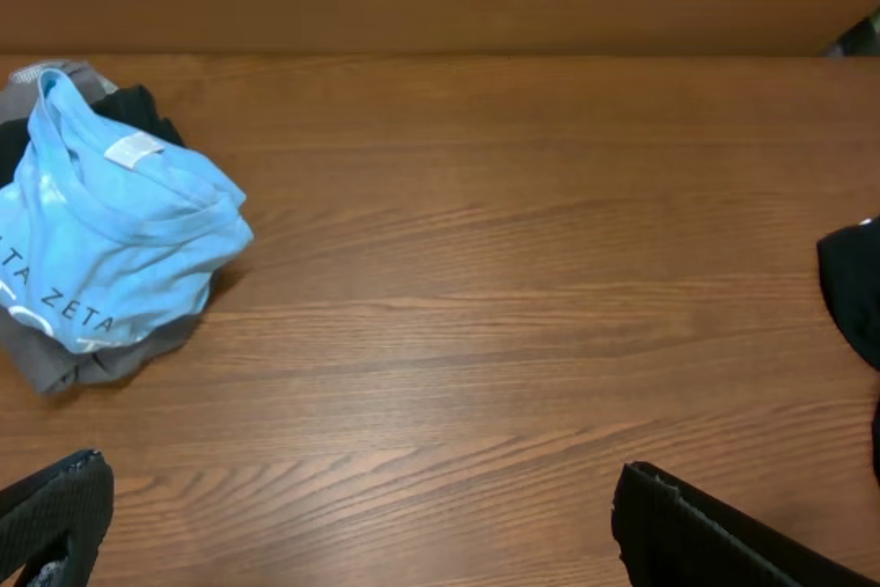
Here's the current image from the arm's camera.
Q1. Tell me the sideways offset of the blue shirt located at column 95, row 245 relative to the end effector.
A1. Left by 211 mm.

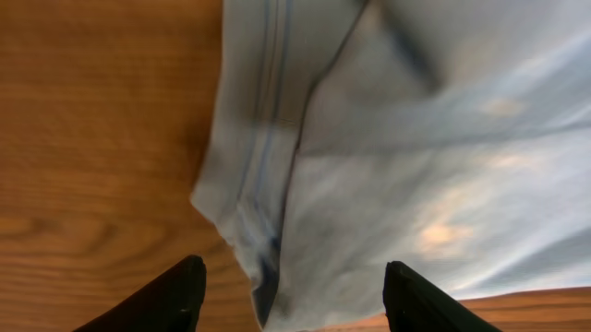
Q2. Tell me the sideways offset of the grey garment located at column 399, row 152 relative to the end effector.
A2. Right by 41 mm.

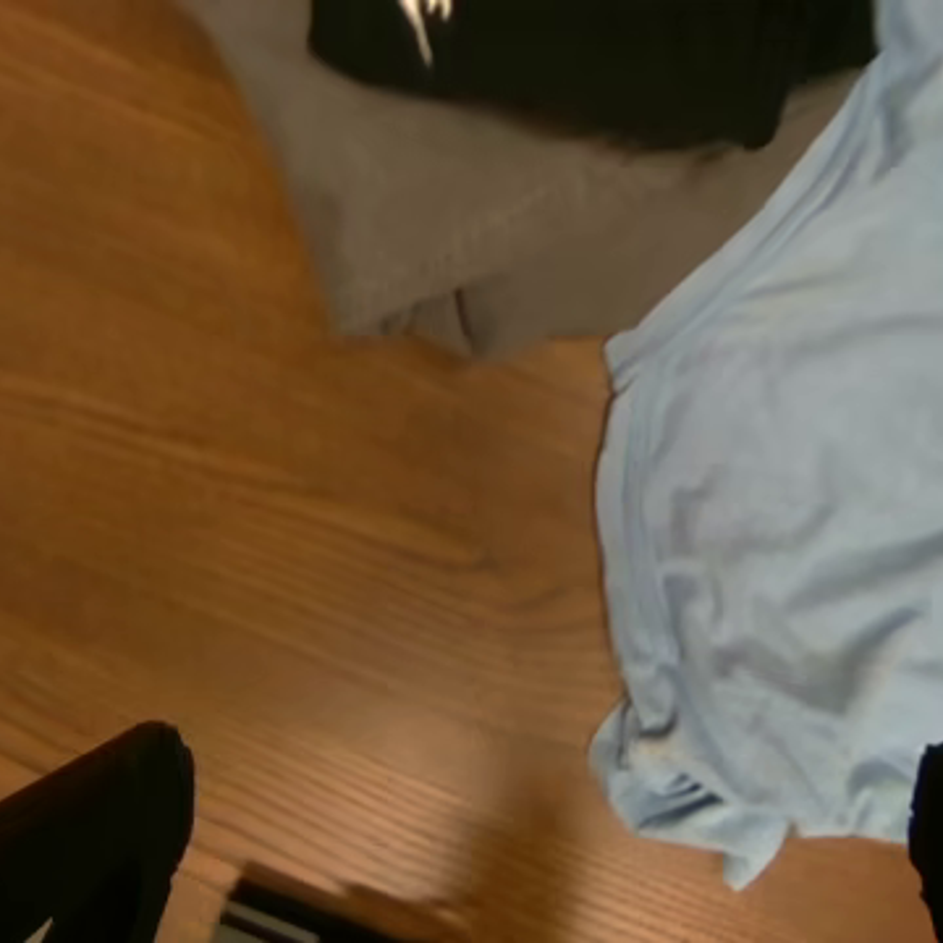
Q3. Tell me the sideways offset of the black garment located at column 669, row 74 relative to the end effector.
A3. Right by 37 mm.

